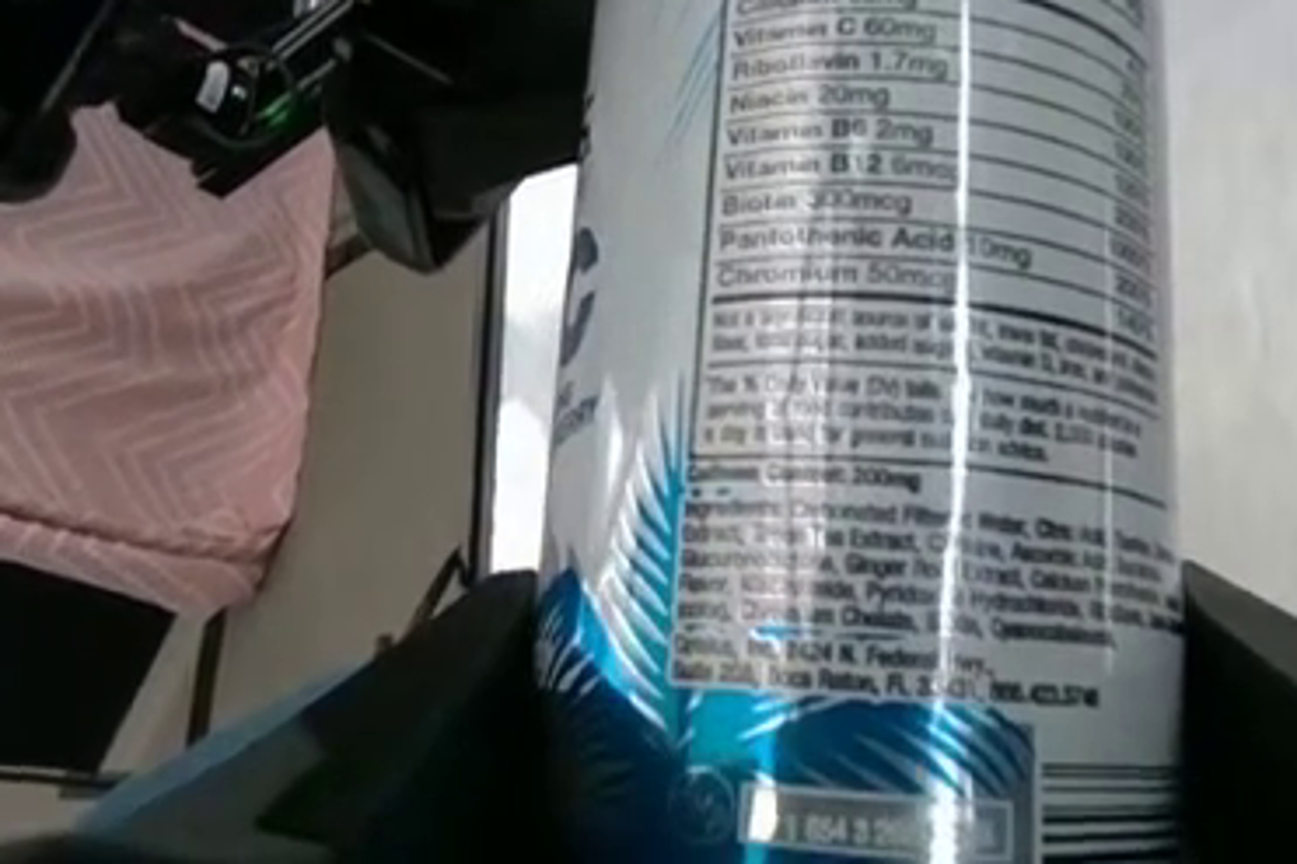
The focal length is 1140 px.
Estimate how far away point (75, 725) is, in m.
2.092
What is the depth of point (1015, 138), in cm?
8.7
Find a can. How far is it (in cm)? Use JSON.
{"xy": [861, 613], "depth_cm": 7.7}
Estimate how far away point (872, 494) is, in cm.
7.9
